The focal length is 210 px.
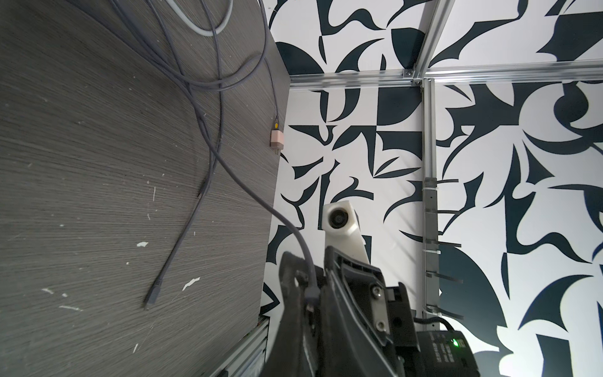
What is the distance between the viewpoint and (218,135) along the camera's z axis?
1.241 feet

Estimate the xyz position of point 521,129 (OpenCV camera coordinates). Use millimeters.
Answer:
(604, -136, 593)

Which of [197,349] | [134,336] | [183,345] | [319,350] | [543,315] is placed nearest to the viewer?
[319,350]

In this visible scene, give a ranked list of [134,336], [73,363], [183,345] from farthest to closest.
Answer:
[183,345] → [134,336] → [73,363]

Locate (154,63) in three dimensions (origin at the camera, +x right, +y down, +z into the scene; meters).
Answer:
(-0.184, -0.133, 0.253)

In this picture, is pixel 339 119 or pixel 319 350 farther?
pixel 339 119

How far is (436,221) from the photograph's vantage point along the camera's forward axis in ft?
1.871

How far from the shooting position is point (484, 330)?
1.707 feet

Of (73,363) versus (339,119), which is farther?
(339,119)

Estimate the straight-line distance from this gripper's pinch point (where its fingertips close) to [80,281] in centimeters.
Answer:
24.0

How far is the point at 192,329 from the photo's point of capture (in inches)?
13.48

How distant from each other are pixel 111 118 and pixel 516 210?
2.746 feet

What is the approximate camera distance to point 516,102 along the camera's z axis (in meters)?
0.611

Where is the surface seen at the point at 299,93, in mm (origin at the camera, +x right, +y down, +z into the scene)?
(-29, -306, 781)

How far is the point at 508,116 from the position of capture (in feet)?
1.993

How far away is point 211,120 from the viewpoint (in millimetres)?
360

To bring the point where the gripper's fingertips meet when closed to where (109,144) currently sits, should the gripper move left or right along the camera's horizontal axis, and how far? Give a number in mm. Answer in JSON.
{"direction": "left", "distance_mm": 201}

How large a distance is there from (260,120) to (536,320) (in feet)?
2.656

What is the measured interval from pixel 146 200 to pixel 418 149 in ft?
2.213

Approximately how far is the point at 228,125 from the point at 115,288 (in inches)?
11.05

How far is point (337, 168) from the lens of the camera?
2.274 feet

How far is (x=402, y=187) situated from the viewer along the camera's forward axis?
2.085 ft

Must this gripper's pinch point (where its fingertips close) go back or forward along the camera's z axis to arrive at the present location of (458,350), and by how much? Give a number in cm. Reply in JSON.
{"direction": "forward", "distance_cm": 7.6}

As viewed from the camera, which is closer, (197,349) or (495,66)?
(197,349)

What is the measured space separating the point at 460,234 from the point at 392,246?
0.589 feet

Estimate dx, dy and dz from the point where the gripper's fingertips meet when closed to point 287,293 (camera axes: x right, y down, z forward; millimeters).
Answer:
(-13, 17, 40)

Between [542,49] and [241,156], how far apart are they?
81.5 cm
